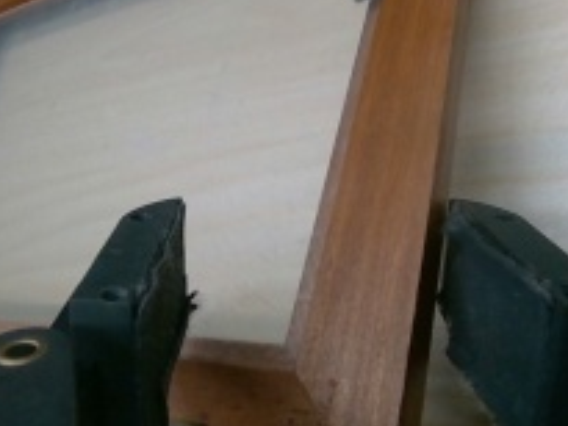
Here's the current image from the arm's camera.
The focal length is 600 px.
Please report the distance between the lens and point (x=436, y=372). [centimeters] 12.1 centimeters
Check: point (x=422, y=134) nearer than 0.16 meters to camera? yes
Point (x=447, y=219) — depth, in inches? 3.7 inches
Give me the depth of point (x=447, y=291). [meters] 0.090 meters
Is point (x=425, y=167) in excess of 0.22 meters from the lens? no
